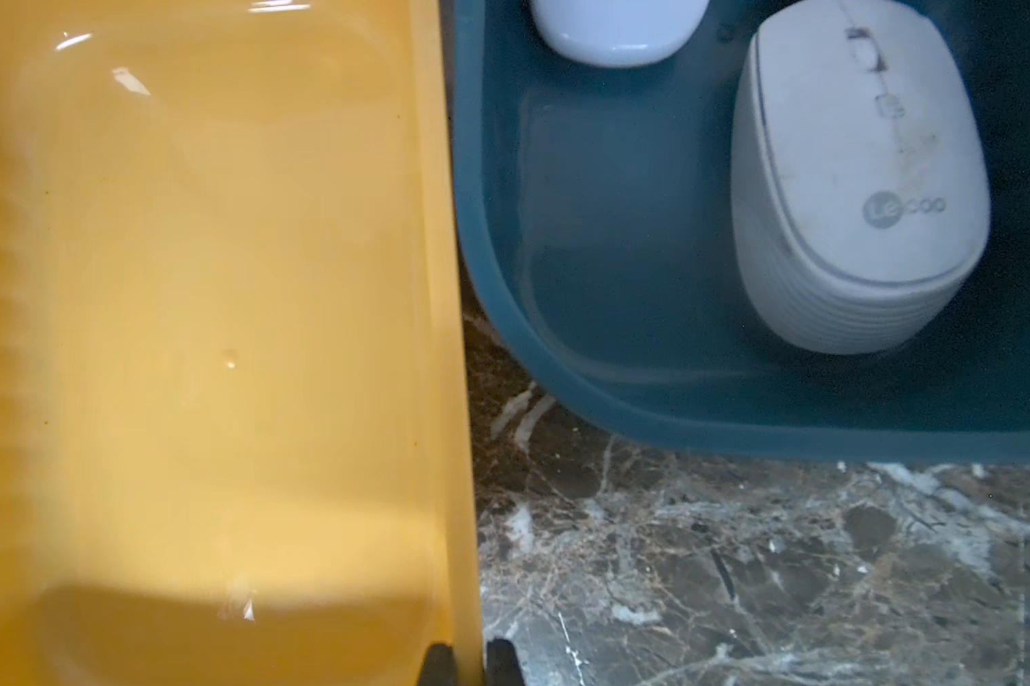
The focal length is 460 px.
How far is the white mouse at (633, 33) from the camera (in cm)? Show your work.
Real span ≈ 4.6 cm
Opposite edges: (540, 33), (691, 33)
Apparent span = 691 - 540 = 151 px
Depth = focal length * real span / apparent span = 460 * 4.6 / 151 = 14.0 cm
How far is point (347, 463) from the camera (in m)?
0.152
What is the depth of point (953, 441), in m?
0.089
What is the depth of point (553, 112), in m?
0.153
